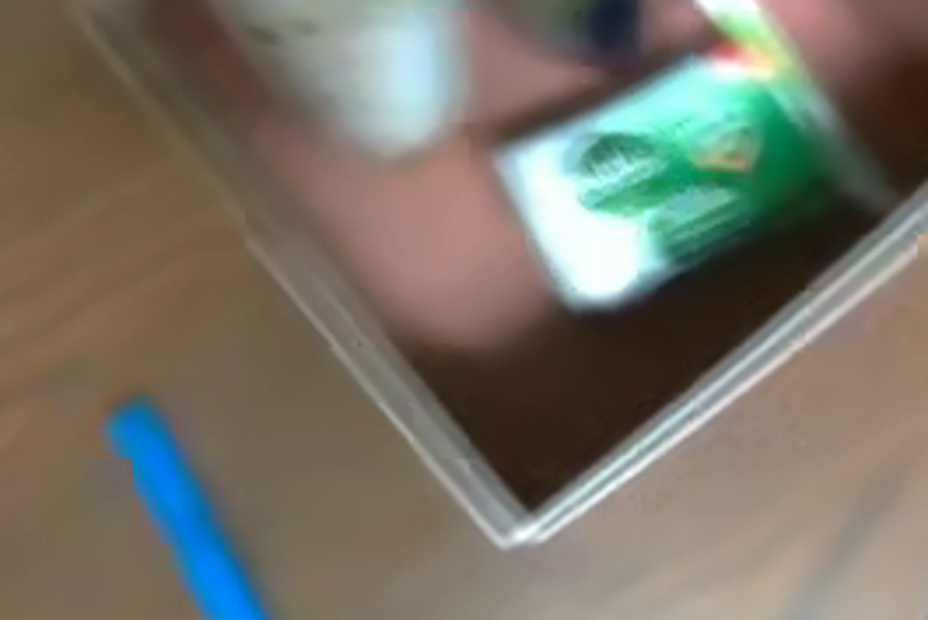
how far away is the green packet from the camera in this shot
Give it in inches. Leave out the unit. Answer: 13.6
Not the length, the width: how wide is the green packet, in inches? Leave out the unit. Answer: 2.2
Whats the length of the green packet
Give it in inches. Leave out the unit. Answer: 4.1
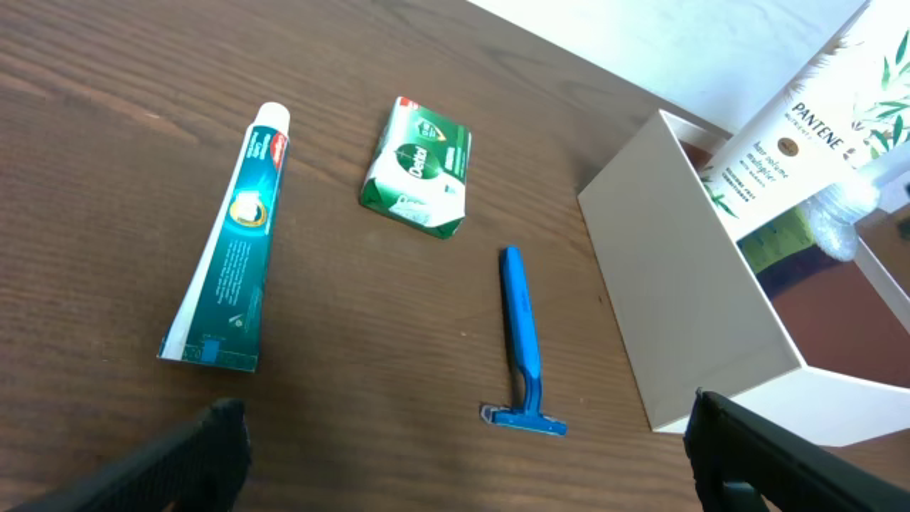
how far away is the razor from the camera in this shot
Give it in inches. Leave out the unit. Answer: 8.5
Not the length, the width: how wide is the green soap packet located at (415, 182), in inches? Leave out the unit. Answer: 2.2
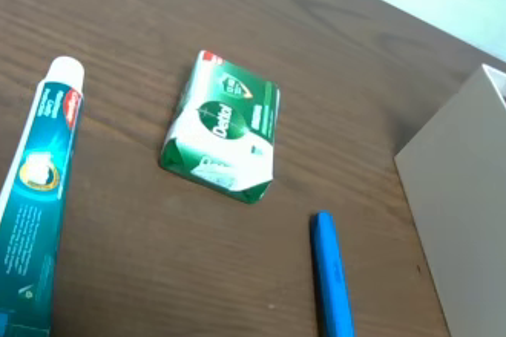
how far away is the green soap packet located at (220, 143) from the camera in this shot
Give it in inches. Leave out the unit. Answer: 10.0
